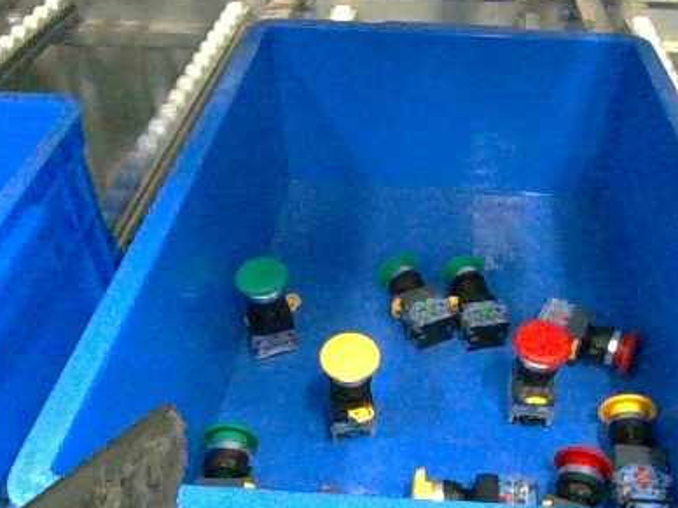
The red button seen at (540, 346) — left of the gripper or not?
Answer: no
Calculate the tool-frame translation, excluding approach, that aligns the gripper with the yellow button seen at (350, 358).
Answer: left: 41 millimetres, down: 211 millimetres
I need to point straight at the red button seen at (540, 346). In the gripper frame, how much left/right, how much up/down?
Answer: right: 88 millimetres, down: 207 millimetres
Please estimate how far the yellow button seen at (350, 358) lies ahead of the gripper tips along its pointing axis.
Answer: 303 millimetres
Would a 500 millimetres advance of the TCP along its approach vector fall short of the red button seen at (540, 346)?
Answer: no
